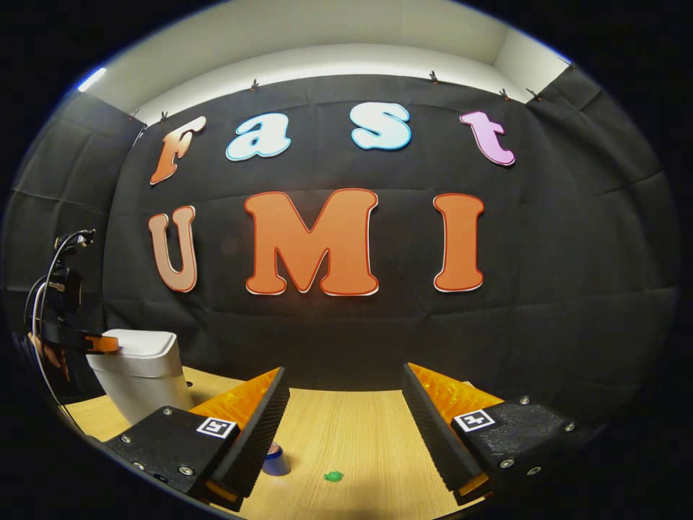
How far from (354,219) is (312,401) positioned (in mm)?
584

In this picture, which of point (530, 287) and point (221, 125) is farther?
point (221, 125)

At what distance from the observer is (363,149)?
0.570 metres

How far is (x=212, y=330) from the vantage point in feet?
1.977

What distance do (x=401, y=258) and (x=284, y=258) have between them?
0.966 ft

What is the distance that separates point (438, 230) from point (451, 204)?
8.9 centimetres

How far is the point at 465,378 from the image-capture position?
0.566 m

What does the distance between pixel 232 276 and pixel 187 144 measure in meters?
0.638

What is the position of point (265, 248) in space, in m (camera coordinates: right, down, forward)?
(-0.213, -0.037, 0.580)

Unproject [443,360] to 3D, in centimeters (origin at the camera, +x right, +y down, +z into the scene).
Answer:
(28.5, 32.6, 56.7)

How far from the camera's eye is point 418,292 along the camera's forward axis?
0.558m

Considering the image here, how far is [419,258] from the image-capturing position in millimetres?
553

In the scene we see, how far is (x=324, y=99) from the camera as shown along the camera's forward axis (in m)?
0.593

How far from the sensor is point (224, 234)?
0.588 m

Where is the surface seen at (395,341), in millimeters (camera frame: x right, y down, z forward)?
(134, 244, 571)

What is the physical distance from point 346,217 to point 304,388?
0.583 meters

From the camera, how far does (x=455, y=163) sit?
0.544 m

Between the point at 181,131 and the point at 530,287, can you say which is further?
the point at 181,131

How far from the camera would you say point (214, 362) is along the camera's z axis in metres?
0.612

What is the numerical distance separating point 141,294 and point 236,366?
497 mm

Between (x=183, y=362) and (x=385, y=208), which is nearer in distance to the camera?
(x=385, y=208)
